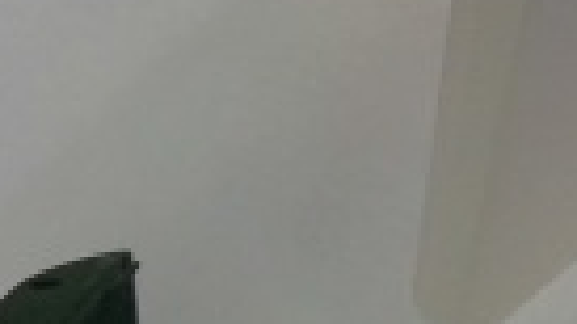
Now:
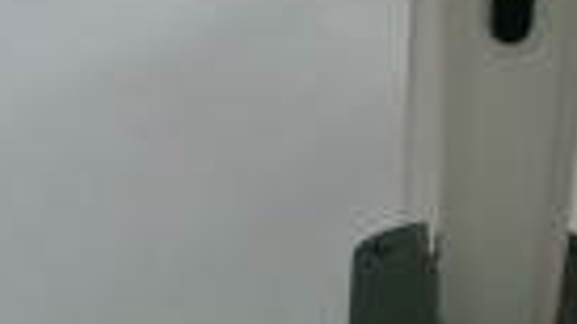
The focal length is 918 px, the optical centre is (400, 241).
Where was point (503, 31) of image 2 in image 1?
moved
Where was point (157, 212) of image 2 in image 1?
[87, 119]
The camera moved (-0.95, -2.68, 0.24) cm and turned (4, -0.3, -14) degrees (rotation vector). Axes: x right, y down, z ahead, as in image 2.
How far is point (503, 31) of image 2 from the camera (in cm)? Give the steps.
Match in image 1: it moved, so can't triangulate
Estimated depth ≈ 6.6 cm
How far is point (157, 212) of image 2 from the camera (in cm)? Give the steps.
Match in image 1: (87, 119)
Lens distortion: small
Corrected for the turn = (87, 119) rotated by (-4, 0.3, 14) degrees = (126, 113)
Disparity in y = 113 - 212 = -99 px
Pixels from centre = 113 - 241 = -128 px
Depth = (focal length · move down - pixels from centre · move ahead) / disparity = (918 · (-2.68) - (-128) · 0.24) / (-99) = (-2460.24 - (-30.72)) / (-99) = -2429.52 / (-99) = 24.5 cm
